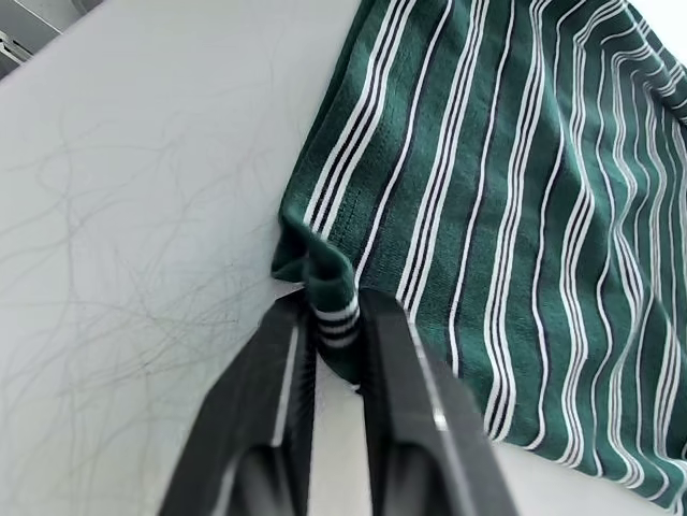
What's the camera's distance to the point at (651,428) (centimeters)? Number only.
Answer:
16.3
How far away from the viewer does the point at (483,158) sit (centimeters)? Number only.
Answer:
14.4
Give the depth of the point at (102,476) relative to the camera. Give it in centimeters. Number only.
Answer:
8.2
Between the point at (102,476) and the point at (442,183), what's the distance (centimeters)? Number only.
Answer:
14.3
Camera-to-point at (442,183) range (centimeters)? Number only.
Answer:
13.0
